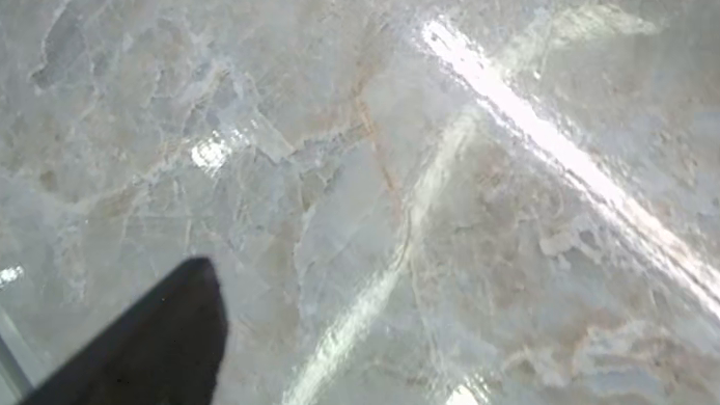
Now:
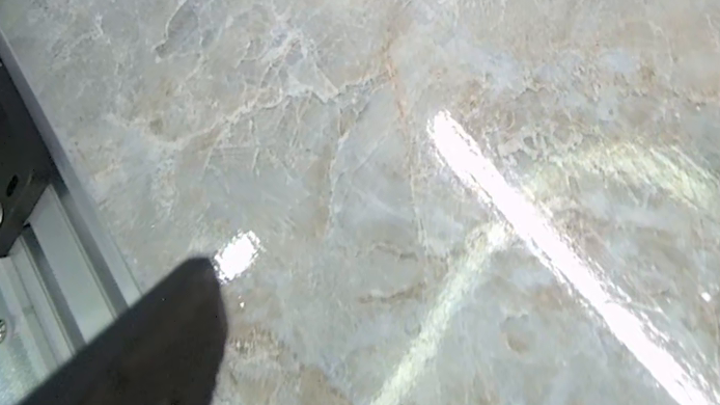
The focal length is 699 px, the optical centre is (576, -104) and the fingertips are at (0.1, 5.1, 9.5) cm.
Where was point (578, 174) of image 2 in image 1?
[668, 290]
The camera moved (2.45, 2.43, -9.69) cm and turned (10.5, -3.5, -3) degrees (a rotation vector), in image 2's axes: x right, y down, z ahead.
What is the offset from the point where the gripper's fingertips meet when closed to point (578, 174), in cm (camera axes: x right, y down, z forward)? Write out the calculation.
In image 1: (668, 290)
Lens distortion: small
Without the rotation = (668, 290) rotated by (-10.5, 3.5, 3) degrees = (700, 492)
Shift in y = 492 - 174 = 318 px
Pixels from centre = 492 - (-104) = 596 px
Depth = (focal length * move down - pixels from centre * move ahead) / shift = (699 * 2.43 - 596 * (-9.69)) / 318 = (1698.57 - (-5775.24)) / 318 = 7473.81 / 318 = 23.5 cm
Right of the camera ~ 0.1 cm
Down from the camera ~ 8.7 cm
From the fingertips = (right, down, depth) - fingertips = (0.1, 8.7, 23.5) - (0.1, 5.1, 9.5) = (0.0, 3.6, 14.0) cm
Would the fingertips close on that exact spot? no
